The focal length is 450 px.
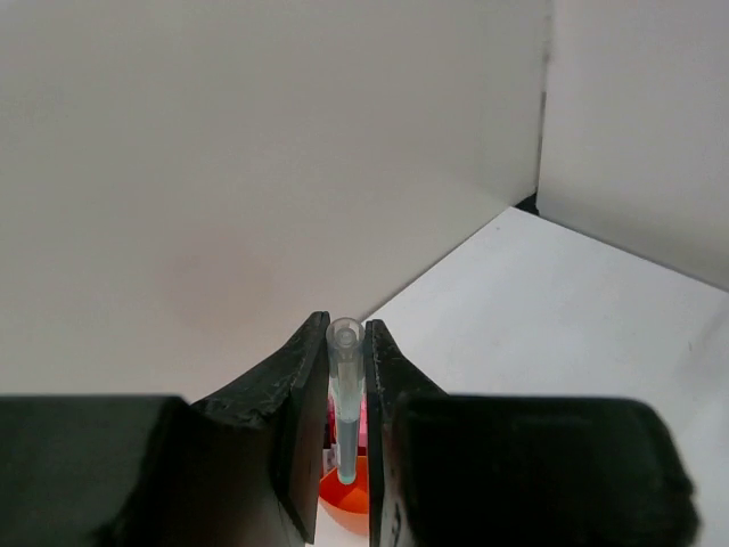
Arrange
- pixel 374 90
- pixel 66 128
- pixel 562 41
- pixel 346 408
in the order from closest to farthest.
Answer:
pixel 346 408, pixel 66 128, pixel 374 90, pixel 562 41

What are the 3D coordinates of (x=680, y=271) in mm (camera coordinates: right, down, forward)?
(520, -10, 728)

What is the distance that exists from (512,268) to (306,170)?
401 mm

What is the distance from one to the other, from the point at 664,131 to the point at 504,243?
0.282 metres

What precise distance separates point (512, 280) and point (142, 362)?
21.18 inches

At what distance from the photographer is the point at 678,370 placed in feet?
1.826

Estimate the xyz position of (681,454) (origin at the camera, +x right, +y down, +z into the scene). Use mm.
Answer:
(348, 193, 485)

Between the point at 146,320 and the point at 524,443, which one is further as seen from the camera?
the point at 146,320

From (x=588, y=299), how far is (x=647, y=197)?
205mm

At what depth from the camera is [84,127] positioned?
34.0 centimetres

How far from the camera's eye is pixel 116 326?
17.23 inches

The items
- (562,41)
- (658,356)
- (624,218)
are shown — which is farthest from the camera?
(624,218)

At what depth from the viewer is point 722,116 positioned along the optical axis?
1.880 ft

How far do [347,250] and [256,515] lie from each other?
1.820 ft

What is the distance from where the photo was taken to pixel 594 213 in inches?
31.71

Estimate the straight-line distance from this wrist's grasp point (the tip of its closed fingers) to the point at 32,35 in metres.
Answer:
0.312

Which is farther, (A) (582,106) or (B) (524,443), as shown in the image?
(A) (582,106)

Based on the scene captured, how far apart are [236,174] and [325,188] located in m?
0.119

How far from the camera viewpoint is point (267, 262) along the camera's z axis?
52.7cm

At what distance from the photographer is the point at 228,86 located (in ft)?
1.307

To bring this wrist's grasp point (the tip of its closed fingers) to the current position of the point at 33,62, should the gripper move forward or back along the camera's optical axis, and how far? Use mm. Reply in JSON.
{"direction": "forward", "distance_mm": 151}

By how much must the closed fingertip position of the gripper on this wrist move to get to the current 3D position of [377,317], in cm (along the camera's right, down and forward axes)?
(2.6, 4.6, 55.7)

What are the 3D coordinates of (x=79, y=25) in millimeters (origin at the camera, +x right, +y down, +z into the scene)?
(-198, -174, 306)

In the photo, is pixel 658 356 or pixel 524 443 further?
pixel 658 356

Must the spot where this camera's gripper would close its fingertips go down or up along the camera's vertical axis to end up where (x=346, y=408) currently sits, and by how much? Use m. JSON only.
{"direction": "down", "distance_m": 0.029}

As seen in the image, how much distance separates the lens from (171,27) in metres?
0.345

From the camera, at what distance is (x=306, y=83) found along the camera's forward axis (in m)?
0.449
